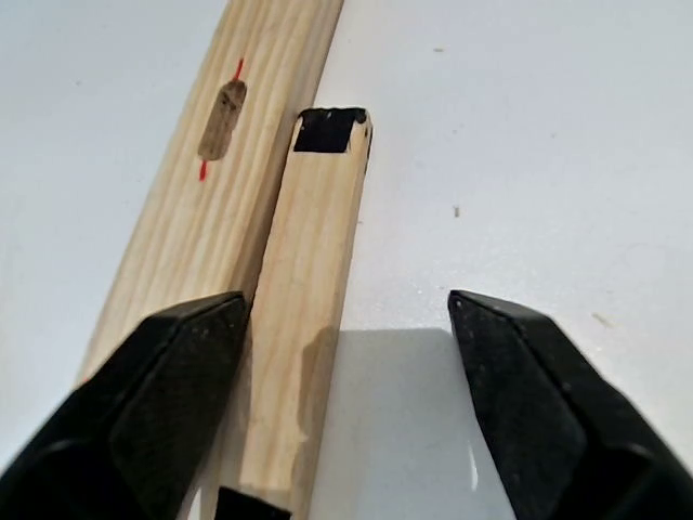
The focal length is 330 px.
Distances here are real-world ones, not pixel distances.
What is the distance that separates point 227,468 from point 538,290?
9.5cm

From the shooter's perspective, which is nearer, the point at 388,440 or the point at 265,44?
the point at 388,440

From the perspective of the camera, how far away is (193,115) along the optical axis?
113mm

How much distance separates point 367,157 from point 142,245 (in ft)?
0.26

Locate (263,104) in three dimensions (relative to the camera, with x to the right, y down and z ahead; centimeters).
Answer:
(-2.7, -5.7, 10.7)

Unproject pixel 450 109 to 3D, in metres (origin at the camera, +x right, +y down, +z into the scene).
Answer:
(0.036, -0.058, 0.113)

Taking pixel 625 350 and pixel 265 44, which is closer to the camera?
pixel 625 350

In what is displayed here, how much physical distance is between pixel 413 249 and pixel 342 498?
7.2cm

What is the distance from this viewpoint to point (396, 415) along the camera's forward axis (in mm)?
90

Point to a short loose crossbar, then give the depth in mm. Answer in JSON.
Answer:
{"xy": [309, 282], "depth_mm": 93}

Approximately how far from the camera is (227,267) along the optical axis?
94 millimetres

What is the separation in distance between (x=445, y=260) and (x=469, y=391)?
38mm

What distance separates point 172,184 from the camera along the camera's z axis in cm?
10.7

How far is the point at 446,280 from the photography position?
98mm

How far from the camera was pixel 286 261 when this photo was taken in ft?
0.32

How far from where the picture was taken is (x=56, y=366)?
0.12 meters

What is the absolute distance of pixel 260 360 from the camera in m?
0.09
